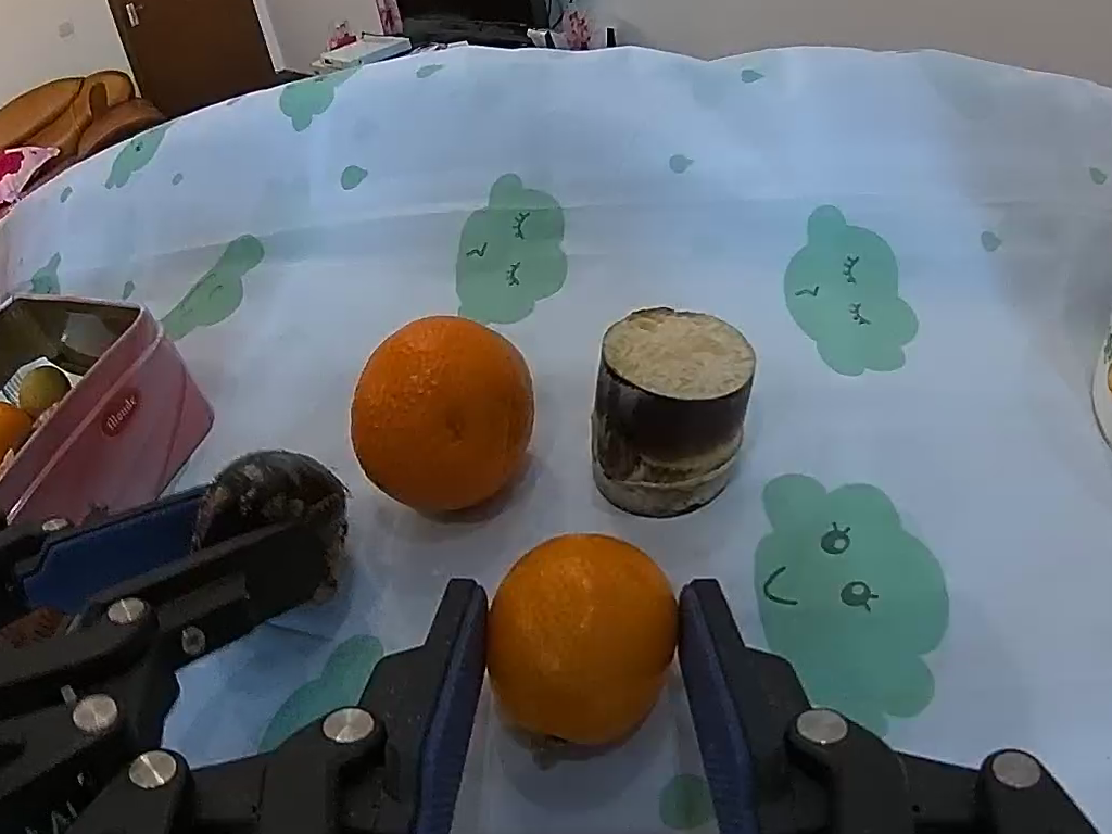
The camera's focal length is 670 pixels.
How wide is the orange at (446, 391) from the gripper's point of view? About 1.7 in.
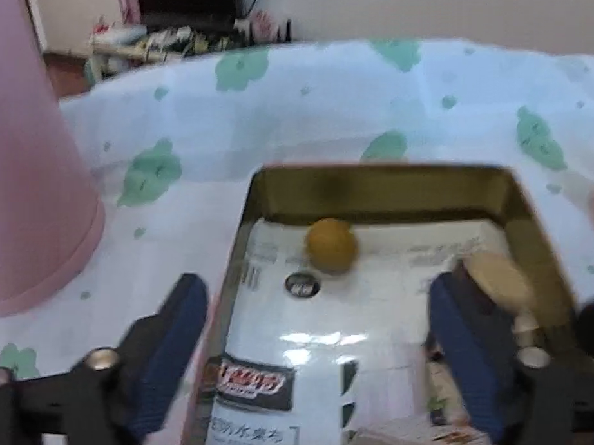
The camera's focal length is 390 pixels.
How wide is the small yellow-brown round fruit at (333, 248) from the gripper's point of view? About 1.1 in.
